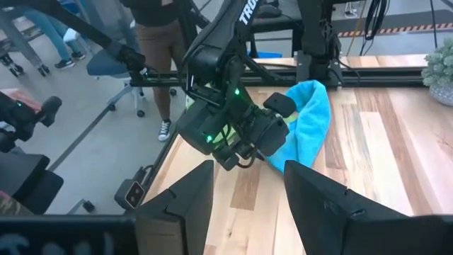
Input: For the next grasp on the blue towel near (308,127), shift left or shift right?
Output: In the photo, the blue towel is found to the right of the gripper.
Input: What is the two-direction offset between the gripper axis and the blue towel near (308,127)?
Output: To center the blue towel near (308,127) on the tool axis, the gripper moves 17.0 centimeters right and 12.3 centimeters down.
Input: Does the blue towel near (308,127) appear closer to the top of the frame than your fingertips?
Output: Yes.
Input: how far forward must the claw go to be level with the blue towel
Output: Counting only the direction the gripper points, the blue towel is ahead of the jaw tips by 38.6 centimeters.
